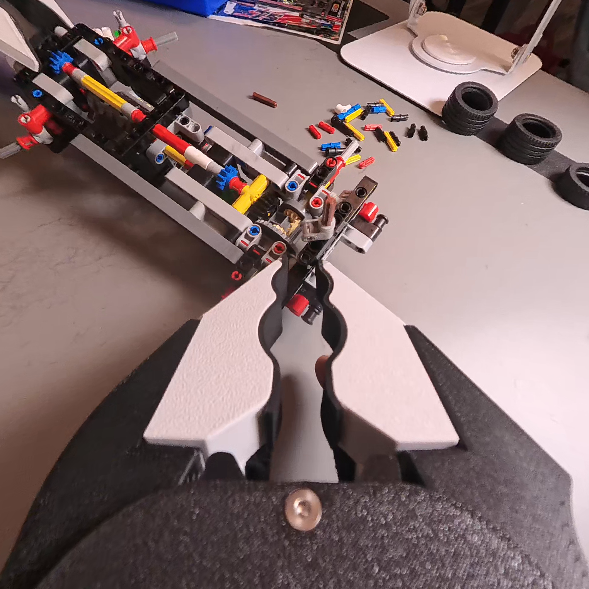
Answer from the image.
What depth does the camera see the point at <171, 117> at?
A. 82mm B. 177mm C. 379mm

B

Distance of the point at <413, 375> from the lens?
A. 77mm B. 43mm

A

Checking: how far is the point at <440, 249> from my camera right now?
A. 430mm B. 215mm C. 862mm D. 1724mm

B

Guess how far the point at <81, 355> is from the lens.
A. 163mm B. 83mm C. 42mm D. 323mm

A

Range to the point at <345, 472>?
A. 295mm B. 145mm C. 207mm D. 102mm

B

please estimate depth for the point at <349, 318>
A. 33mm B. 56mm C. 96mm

C

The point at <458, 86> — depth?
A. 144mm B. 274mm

B

